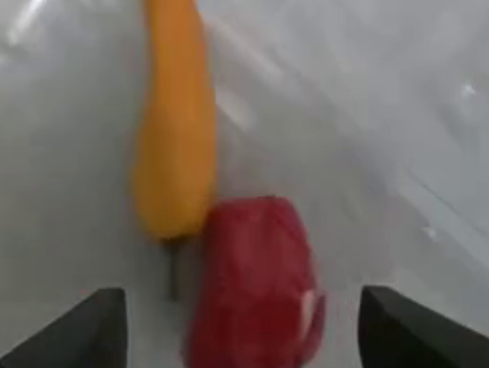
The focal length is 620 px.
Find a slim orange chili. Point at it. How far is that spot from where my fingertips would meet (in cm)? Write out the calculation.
Where the fingertips would meet: at (243, 313), depth ≈ 10.9 cm
Slim orange chili: at (174, 93), depth ≈ 11.3 cm
Forward = object depth − fingertip depth = 11.3 − 10.9 = 0.4 cm
Right of the fingertips ≈ -1.2 cm
Down from the fingertips ≈ -3.9 cm
Straight-line distance = √(forward² + right² + down²) = √(0.4² + (-1.2)² + (-3.9)²) = 4.1 cm
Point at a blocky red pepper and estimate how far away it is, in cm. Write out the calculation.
Pixel: (253, 289)
Edges: (201, 284), (324, 299)
Span in the image = √((324 − 201)² + (299 − 284)²) = 124 px
True span ≈ 2.3 cm
Distance = focal length × true span / span in the image = 620 × 2.3 / 124 = 11.5 cm
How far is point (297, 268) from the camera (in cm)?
11.6
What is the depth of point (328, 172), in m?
0.129
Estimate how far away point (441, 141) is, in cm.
13.0
